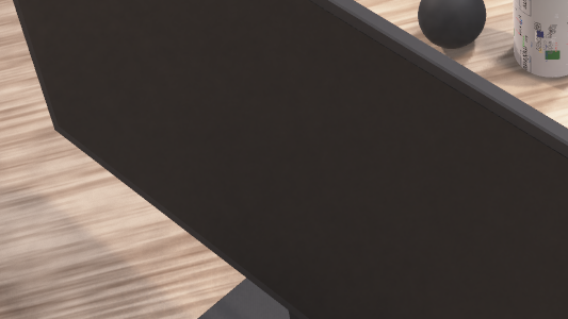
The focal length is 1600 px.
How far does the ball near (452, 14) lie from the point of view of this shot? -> 1.306 m
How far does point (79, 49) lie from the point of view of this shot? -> 1.071 m
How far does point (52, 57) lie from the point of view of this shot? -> 1.119 m
